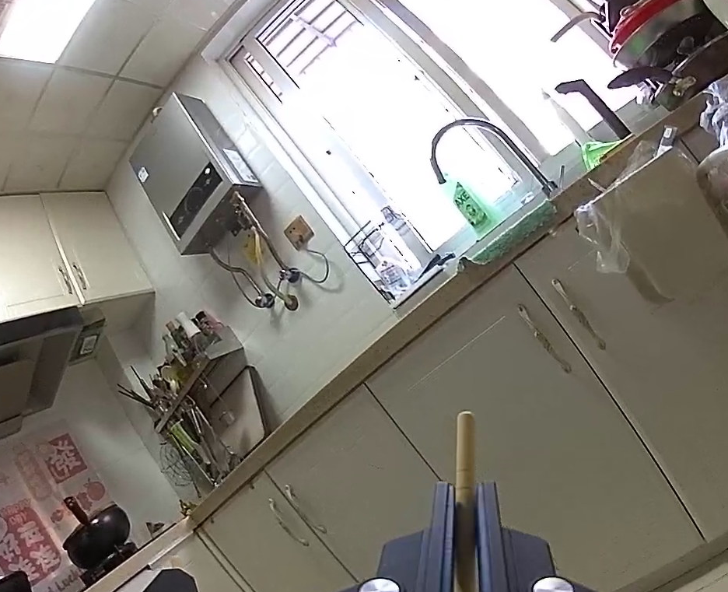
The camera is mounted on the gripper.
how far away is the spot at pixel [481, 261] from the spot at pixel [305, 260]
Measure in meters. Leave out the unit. 0.90
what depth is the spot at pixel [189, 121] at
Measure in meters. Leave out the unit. 1.59
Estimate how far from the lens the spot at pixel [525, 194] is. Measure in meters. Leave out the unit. 1.34
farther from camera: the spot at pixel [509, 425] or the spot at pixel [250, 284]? spot at pixel [250, 284]
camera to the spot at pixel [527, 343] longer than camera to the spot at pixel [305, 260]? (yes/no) no
